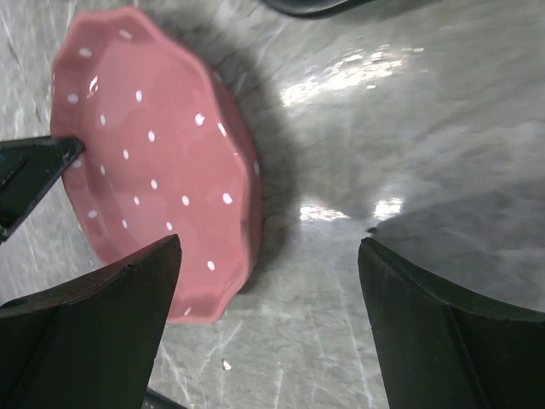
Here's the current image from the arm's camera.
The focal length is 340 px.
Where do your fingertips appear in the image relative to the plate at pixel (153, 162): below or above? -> below
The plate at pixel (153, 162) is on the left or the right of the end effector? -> left
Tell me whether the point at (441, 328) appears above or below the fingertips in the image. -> below
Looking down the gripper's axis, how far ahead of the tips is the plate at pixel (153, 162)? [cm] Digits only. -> 7.4
